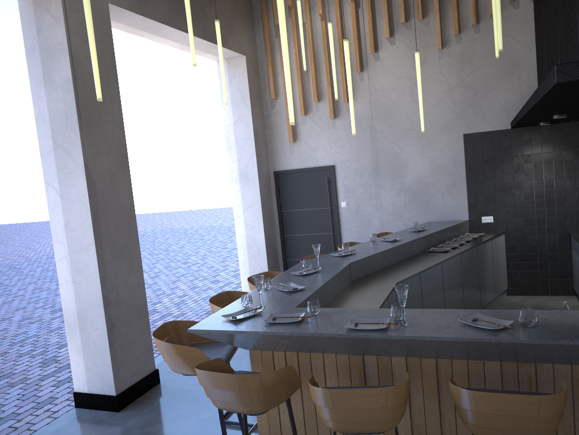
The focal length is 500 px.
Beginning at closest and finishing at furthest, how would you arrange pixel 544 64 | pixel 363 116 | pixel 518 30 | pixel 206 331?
pixel 206 331 → pixel 544 64 → pixel 518 30 → pixel 363 116

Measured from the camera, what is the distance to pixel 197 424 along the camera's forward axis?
424 cm

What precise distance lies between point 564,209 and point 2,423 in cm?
693

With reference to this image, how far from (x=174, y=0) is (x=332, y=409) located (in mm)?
5185

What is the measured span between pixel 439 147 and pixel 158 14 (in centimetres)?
411

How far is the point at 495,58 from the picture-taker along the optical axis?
6722 mm

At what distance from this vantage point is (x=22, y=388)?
219 inches

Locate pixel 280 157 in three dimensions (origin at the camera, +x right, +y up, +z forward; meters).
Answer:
(-0.14, 0.96, 8.04)

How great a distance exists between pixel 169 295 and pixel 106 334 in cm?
491

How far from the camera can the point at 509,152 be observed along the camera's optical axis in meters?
6.79

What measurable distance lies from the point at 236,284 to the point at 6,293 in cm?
554

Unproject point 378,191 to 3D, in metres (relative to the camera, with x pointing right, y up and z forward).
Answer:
(1.34, 0.39, 7.52)

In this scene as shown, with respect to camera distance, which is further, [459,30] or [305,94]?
[305,94]

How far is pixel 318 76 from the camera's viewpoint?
25.1 feet

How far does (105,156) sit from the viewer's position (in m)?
4.68

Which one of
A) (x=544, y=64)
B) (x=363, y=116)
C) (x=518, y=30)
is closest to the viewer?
(x=544, y=64)

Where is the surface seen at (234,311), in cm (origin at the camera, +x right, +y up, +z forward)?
(-38, -66, 352)

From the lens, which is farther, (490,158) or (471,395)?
(490,158)

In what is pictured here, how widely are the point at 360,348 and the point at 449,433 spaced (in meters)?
0.70

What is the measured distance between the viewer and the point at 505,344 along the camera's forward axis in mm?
2536

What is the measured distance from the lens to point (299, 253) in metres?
8.10

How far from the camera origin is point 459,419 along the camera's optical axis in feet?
9.36

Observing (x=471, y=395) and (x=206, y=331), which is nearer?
(x=471, y=395)
